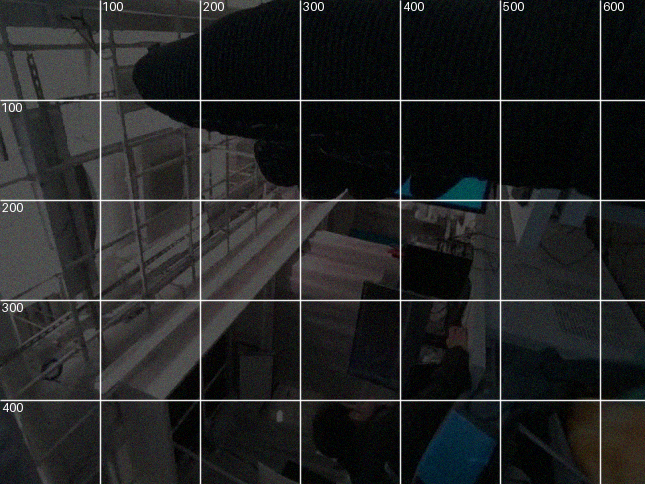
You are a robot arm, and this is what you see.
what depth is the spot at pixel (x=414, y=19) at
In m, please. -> 0.067
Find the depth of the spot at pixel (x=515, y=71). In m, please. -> 0.062
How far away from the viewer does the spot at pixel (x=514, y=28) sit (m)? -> 0.061
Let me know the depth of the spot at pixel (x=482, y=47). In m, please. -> 0.063
